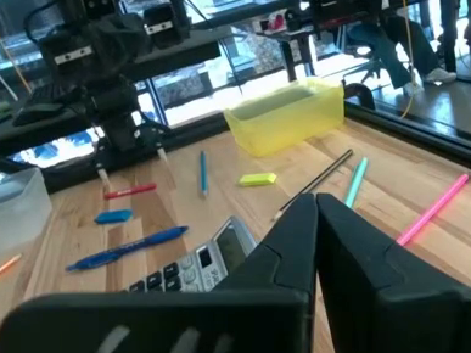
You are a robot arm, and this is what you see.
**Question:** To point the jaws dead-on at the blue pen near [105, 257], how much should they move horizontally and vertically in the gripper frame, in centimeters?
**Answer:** left: 21.6; down: 23.0

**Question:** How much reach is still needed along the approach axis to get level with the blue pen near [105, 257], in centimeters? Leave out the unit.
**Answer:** 28.3

